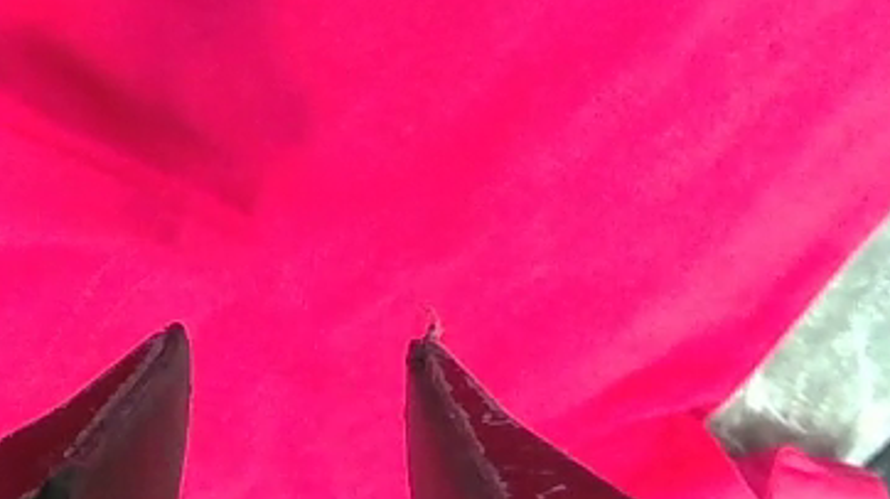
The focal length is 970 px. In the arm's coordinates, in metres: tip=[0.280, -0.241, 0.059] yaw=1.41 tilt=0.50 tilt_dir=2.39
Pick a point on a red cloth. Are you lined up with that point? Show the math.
Red cloth: at (28, 8)
Where the gripper would land: (236, 233)
Error right in the picture ≈ -0.033 m
Error up in the picture ≈ 0.047 m
Picture right, in the arm's axes = (cos(yaw), sin(yaw)) = (cos(1.41), sin(1.41)) = (0.160, 0.987)
Picture up, in the arm's axes = (-sin(yaw), cos(yaw)) = (-0.987, 0.160)
Move = error right × picture right + error up × picture up = -0.033 × (0.160, 0.987) + 0.047 × (-0.987, 0.160) = (-0.052, -0.025) m
Goal = tip + move = (0.280, -0.241) + (-0.052, -0.025) = (0.228, -0.266) m
Length of the move = √((-0.052)² + (-0.025)²) = 0.058 m
Lined up (within 0.02 m)? 0.058 ≥ 0.02, so no
